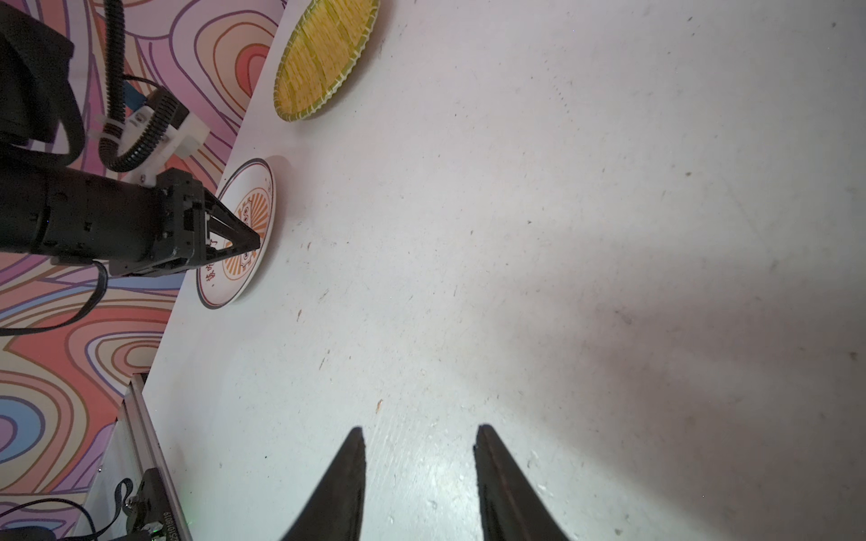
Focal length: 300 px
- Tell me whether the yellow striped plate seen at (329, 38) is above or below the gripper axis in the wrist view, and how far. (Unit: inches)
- Up by 6 inches
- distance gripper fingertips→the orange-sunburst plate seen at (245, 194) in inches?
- 16 inches
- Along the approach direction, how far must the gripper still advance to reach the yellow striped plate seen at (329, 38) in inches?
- 15 inches
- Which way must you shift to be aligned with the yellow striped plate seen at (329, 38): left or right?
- Left
